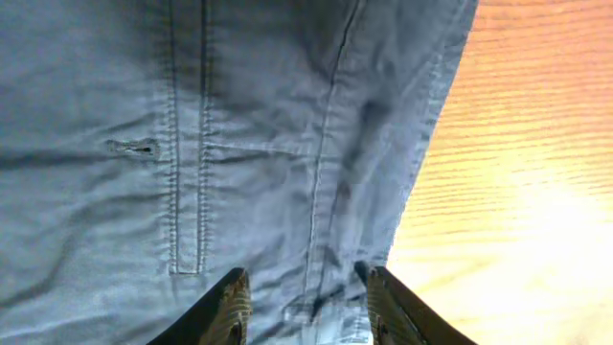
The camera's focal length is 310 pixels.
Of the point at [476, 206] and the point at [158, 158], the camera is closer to the point at [158, 158].
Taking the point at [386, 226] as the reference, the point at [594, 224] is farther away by 31mm.
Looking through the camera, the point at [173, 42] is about 140mm away.
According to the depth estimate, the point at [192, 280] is 189mm from the camera.
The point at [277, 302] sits 205mm from the camera.
